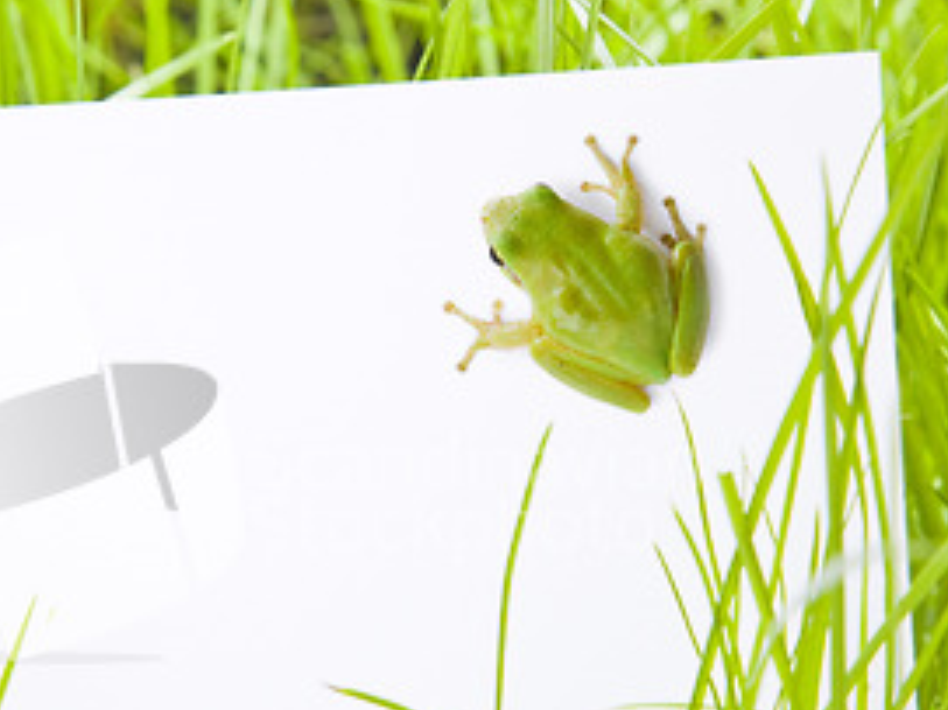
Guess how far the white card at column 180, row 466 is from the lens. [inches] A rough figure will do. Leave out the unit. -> 6
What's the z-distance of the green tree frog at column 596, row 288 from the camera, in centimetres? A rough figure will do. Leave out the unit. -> 15
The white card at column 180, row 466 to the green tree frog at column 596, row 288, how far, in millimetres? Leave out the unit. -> 32
